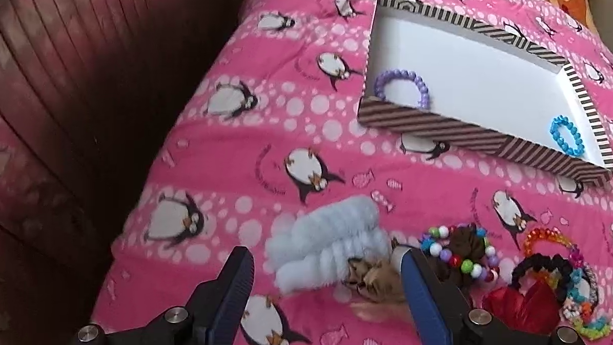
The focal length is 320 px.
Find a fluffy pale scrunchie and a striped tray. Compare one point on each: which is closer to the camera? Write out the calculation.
Fluffy pale scrunchie: pixel (308, 255), depth ≈ 18.9 cm
Striped tray: pixel (376, 112), depth ≈ 27.7 cm
Comparison: 18.9 < 27.7
Closer: fluffy pale scrunchie
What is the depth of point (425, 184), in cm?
26.9
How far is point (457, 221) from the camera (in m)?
0.253
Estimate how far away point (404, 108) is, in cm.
26.6
